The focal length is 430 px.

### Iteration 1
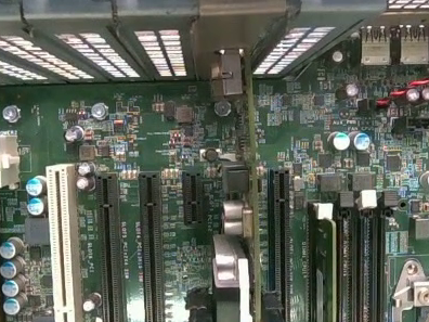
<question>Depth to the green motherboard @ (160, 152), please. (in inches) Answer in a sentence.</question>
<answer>I'd estimate 8.1 inches.</answer>
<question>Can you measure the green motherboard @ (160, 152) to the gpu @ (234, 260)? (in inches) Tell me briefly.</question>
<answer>~3.2 inches</answer>
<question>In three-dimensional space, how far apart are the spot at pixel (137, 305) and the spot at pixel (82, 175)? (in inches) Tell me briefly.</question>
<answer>Around 2.7 inches.</answer>
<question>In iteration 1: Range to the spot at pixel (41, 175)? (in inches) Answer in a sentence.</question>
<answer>It's 8.0 inches away.</answer>

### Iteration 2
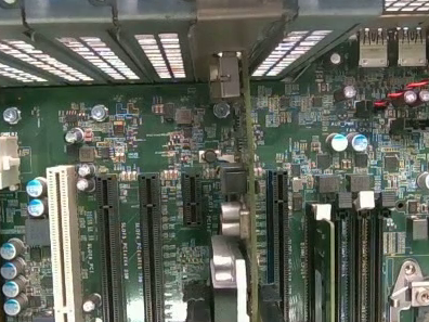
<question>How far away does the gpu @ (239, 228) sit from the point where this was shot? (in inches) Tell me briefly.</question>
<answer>About 6.0 inches from the camera.</answer>
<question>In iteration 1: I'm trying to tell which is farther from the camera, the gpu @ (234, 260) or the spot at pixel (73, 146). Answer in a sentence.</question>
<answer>My answer is the spot at pixel (73, 146).</answer>

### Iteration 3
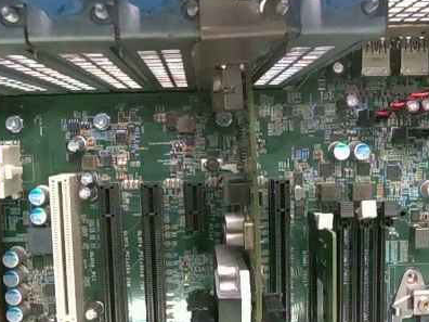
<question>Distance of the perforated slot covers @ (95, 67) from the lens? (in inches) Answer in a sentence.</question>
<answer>The depth is 5.3 inches.</answer>
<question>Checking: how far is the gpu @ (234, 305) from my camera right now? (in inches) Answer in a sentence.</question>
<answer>It's about 5.2 inches away.</answer>
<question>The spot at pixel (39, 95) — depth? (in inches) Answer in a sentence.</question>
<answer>Its depth is about 8.0 inches.</answer>

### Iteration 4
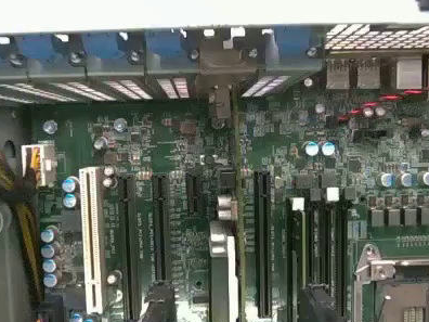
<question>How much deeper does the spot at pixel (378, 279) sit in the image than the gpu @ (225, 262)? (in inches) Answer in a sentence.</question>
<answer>The spot at pixel (378, 279) is farther by 2.8 inches.</answer>
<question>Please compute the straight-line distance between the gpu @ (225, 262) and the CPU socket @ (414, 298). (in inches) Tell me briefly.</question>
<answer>~5.8 inches</answer>
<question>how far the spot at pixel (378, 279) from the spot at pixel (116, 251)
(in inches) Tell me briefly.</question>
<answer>Looks like 6.3 inches.</answer>
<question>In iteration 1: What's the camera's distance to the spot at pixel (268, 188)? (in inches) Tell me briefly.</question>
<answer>Depth: 8.0 inches.</answer>
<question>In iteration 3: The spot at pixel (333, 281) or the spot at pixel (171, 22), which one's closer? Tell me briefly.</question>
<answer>Closer: the spot at pixel (171, 22)</answer>
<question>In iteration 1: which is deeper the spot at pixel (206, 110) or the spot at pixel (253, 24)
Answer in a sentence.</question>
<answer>I'd go with the spot at pixel (206, 110).</answer>
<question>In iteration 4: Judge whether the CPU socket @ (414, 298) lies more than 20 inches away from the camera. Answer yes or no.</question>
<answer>no</answer>
